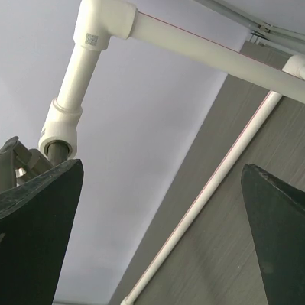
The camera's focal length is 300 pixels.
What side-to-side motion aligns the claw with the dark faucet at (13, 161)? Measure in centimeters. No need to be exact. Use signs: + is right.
-12

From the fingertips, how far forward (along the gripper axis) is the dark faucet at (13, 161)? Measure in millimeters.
48

